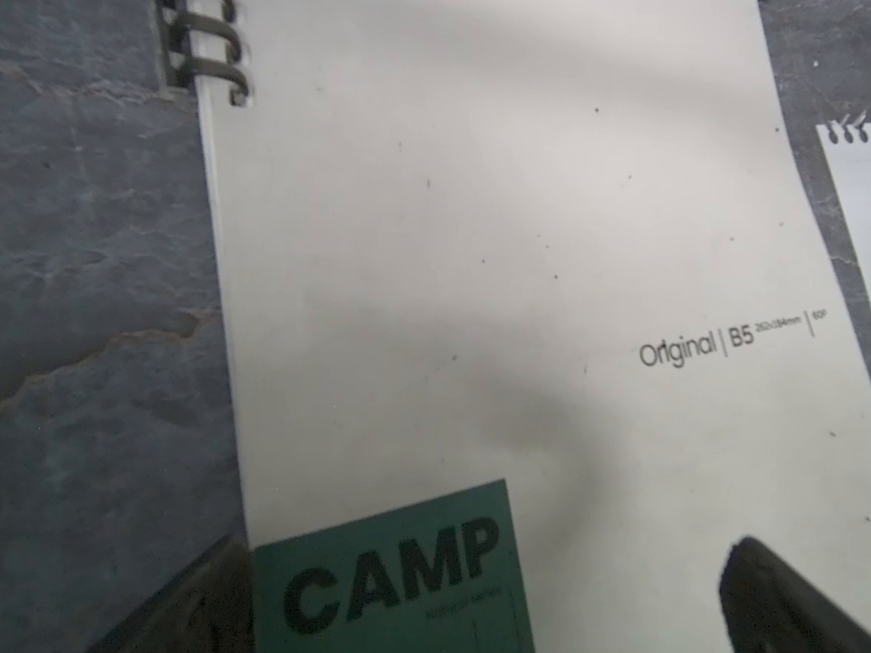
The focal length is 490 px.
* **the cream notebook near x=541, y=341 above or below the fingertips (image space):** above
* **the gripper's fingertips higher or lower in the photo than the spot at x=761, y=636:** higher
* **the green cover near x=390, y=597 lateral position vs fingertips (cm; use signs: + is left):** +2.1
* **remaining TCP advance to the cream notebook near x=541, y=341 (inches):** 1.8
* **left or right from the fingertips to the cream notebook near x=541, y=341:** right
